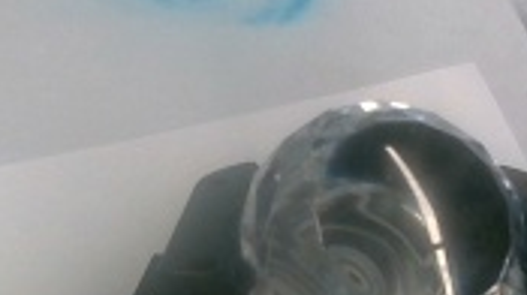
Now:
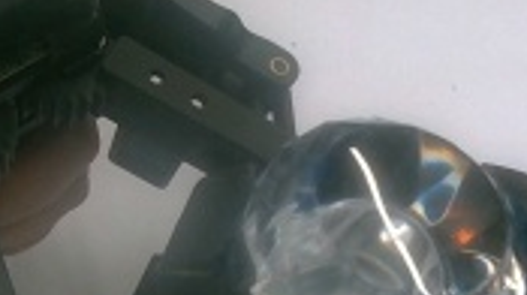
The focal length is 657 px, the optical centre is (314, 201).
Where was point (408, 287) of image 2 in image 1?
moved
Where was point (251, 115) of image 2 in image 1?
out of view
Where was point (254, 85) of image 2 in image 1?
out of view
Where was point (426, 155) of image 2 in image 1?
moved
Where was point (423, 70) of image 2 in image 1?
out of view
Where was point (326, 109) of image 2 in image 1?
out of view
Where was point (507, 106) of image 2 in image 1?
out of view
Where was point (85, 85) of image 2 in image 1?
out of view
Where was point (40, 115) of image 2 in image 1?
out of view
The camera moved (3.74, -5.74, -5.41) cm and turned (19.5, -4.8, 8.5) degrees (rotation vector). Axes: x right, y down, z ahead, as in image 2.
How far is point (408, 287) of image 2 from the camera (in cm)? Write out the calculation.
In image 1: it moved, so can't triangulate
Depth by eye ~ 7.5 cm
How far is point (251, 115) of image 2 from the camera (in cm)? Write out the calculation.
In image 1: out of view, so can't triangulate
Depth by eye ~ 15.3 cm
